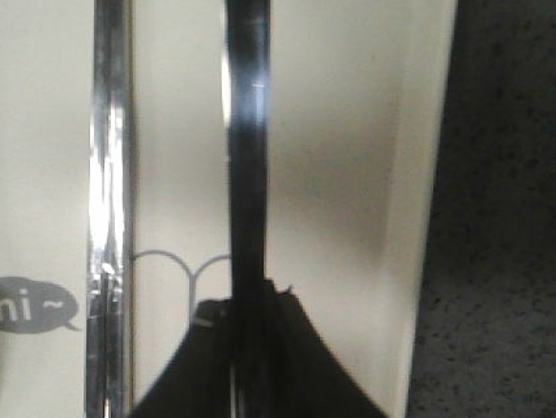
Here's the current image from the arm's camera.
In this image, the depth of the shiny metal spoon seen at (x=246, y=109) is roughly 0.107 m.
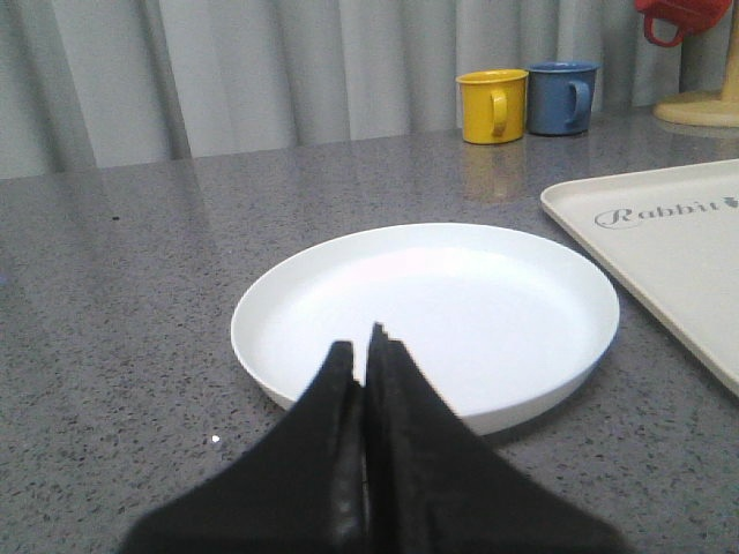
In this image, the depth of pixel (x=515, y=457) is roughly 0.204 m.
